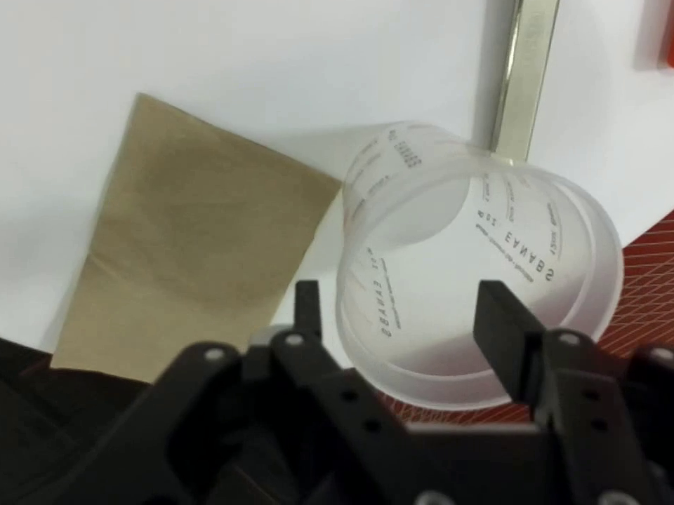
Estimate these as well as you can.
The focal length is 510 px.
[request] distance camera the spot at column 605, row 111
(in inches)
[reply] approx. 10.2 in
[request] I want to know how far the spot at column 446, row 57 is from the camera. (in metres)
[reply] approx. 0.240 m
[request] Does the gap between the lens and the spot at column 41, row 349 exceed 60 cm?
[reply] no
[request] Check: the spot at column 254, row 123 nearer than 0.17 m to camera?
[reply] no
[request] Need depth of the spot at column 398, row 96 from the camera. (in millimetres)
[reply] approx. 246 mm
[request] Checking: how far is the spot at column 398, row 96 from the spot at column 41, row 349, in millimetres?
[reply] approx. 244 mm
